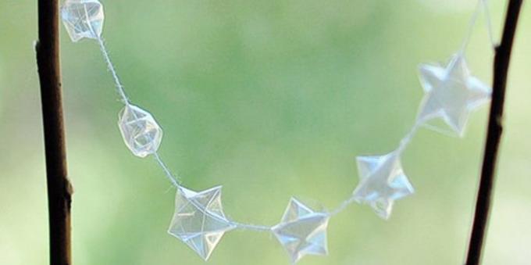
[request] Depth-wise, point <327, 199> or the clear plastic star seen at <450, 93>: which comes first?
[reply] The clear plastic star seen at <450, 93>, I think.
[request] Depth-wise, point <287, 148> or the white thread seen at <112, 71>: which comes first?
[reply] The white thread seen at <112, 71>, I think.
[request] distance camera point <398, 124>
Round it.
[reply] About 70 cm.
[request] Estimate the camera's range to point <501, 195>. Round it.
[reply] Point <501, 195> sits about 68 cm away.
